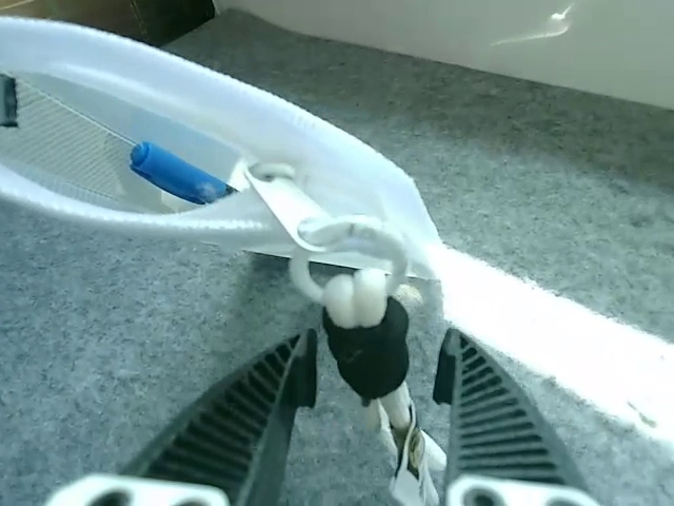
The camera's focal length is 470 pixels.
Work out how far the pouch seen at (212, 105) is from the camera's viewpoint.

10 cm

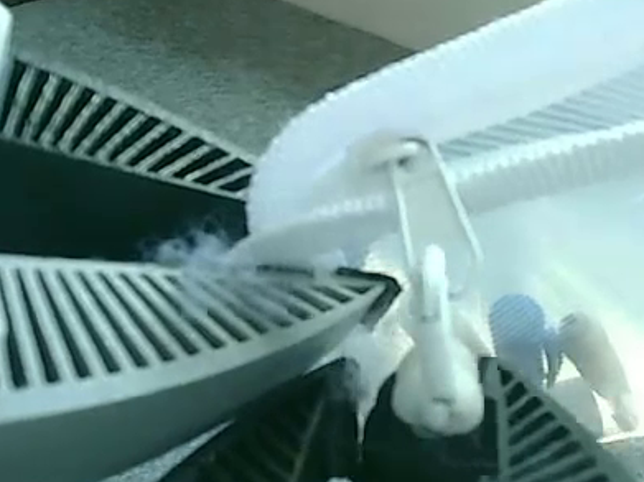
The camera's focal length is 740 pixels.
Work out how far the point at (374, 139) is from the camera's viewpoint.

12 cm

